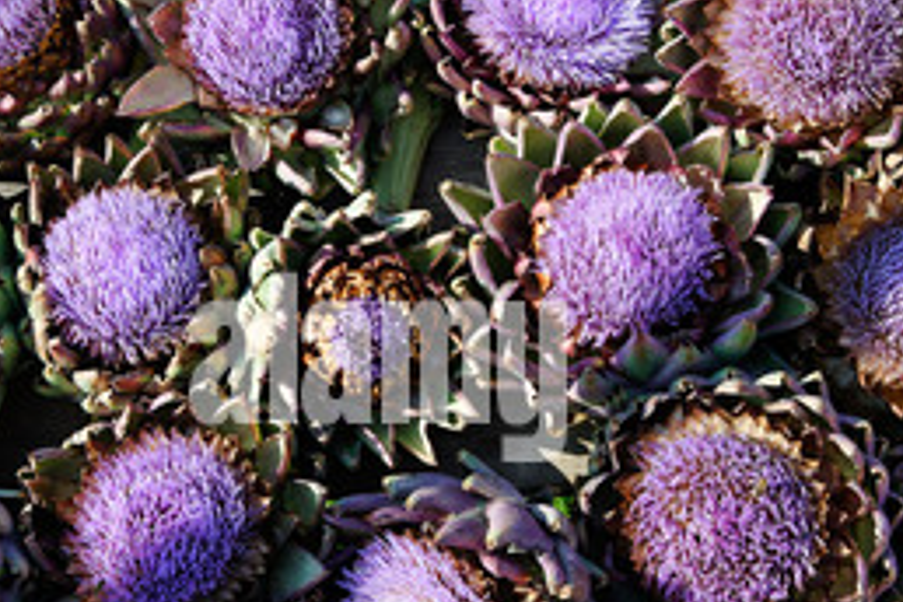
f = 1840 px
With the gripper opened to 7.7 centimeters, will the artichoke flower near (635, 243) fit between the fingers? Answer: No
What distance separates the artichoke flower near (635, 243) from the camera? Tell me briefly. Answer: Close to 67.0 centimeters.
